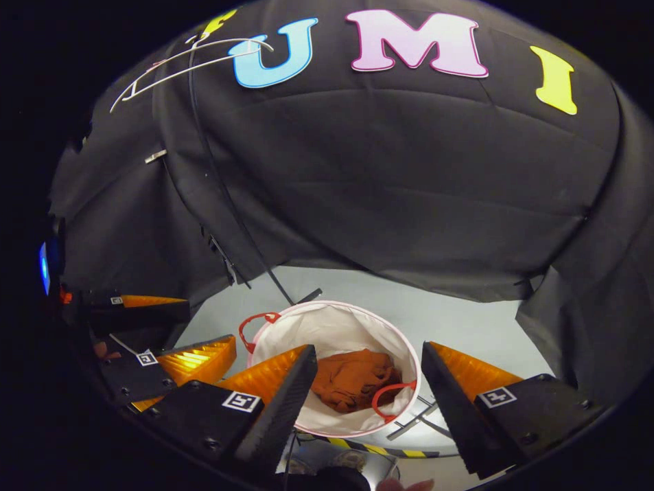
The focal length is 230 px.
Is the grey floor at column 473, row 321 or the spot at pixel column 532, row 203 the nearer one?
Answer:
That's the spot at pixel column 532, row 203.
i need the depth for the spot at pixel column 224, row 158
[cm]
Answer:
The depth is 76.4 cm.
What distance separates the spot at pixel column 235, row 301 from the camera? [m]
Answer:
The camera is 1.132 m from the spot at pixel column 235, row 301.
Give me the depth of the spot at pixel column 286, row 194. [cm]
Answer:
The camera is 80.1 cm from the spot at pixel column 286, row 194.
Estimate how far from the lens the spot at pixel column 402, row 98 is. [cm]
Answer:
It's 40.2 cm away.
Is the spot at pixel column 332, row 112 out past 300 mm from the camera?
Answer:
yes
